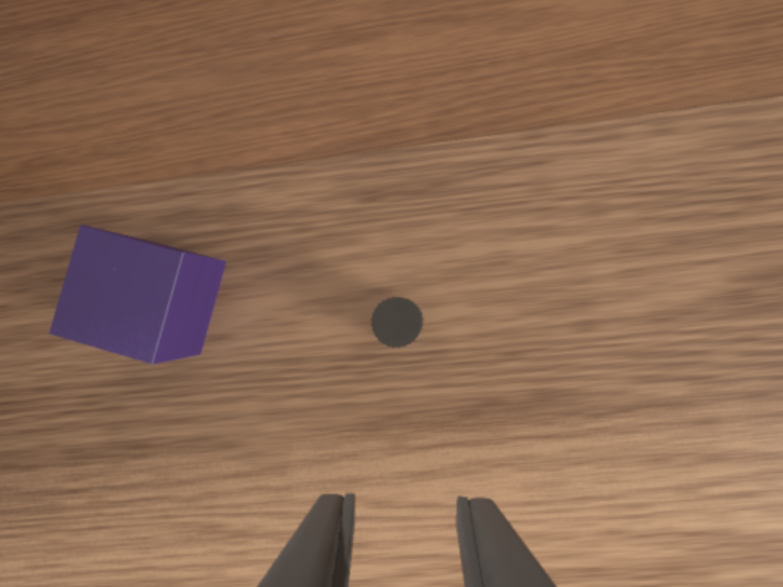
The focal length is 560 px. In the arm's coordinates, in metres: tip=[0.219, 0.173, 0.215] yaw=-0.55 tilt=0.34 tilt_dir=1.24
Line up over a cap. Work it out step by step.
Cap: pixel (396, 321)
Spot straight below the gripper: (422, 402)
Offset right in the image ≈ -0.010 m
Offset up in the image ≈ 0.035 m
Image right, in the arm's axes = (cos(yaw), sin(yaw)) = (cos(-0.55), sin(-0.55)) = (0.853, -0.523)
Image up, in the arm's axes = (-sin(yaw), cos(yaw)) = (0.523, 0.853)
Move = offset right × image right + offset up × image up = -0.010 × (0.853, -0.523) + 0.035 × (0.523, 0.853) = (0.010, 0.035) m
Goal = tip + move = (0.219, 0.173) + (0.010, 0.035) = (0.229, 0.208) m
Length of the move = √(0.010² + 0.035²) = 0.036 m
Lined up to begin with (within 0.02 m)? 0.036 ≥ 0.02, so no
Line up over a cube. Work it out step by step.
Cube: pixel (136, 296)
Spot straight below the gripper: (422, 402)
Offset right in the image ≈ -0.108 m
Offset up in the image ≈ 0.043 m
Image right, in the arm's axes = (cos(yaw), sin(yaw)) = (cos(-0.55), sin(-0.55)) = (0.853, -0.523)
Image up, in the arm's axes = (-sin(yaw), cos(yaw)) = (0.523, 0.853)
Move = offset right × image right + offset up × image up = -0.108 × (0.853, -0.523) + 0.043 × (0.523, 0.853) = (-0.070, 0.093) m
Goal = tip + move = (0.219, 0.173) + (-0.070, 0.093) = (0.149, 0.266) m
Length of the move = √((-0.070)² + 0.093²) = 0.116 m
Lined up to begin with (within 0.02 m)? 0.116 ≥ 0.02, so no
